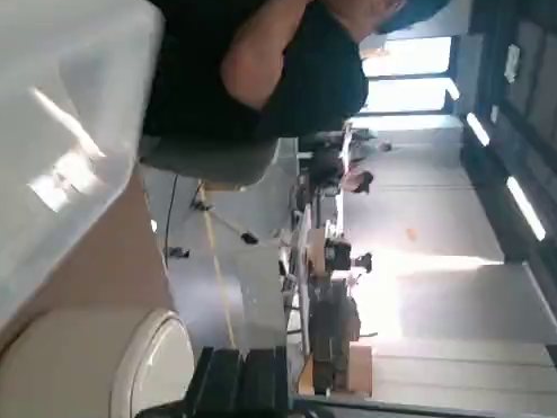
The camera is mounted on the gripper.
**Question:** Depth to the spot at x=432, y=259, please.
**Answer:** 526.4 centimeters, roughly.

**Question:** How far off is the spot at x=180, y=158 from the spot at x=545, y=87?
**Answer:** Around 535.7 centimeters, point to point.

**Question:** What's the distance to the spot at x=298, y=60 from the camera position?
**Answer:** 73.3 centimeters, roughly.

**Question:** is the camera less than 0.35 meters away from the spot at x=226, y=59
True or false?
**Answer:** False.

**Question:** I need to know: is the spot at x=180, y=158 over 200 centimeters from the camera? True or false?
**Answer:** False.

